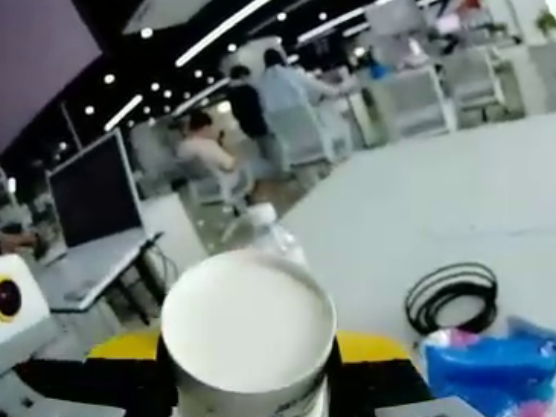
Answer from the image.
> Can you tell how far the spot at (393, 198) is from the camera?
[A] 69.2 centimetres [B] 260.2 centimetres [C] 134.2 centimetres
A
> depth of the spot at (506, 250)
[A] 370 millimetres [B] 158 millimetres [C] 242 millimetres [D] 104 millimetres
A
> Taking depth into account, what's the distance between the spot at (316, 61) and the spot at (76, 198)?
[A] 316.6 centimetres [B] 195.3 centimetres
A
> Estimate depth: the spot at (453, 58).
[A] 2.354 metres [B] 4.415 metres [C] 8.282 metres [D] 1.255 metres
A
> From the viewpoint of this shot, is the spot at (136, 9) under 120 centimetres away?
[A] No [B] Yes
A
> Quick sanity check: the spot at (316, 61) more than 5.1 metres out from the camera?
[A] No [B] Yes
A
